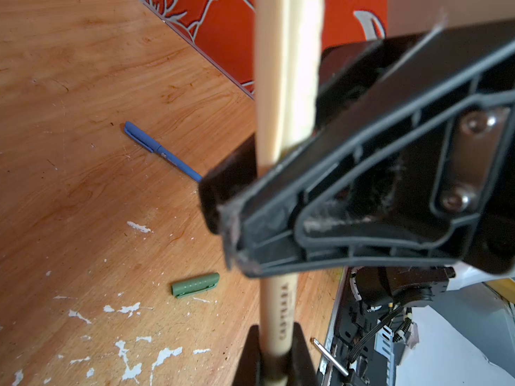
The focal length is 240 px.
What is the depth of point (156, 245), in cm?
29.7
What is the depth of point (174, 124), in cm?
40.4
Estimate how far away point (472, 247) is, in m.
0.078
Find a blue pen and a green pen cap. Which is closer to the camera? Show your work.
Blue pen: at (161, 151), depth: about 35.6 cm
Green pen cap: at (195, 284), depth: about 28.5 cm
Compare the depths: 28.5 < 35.6
Closer to the camera: green pen cap
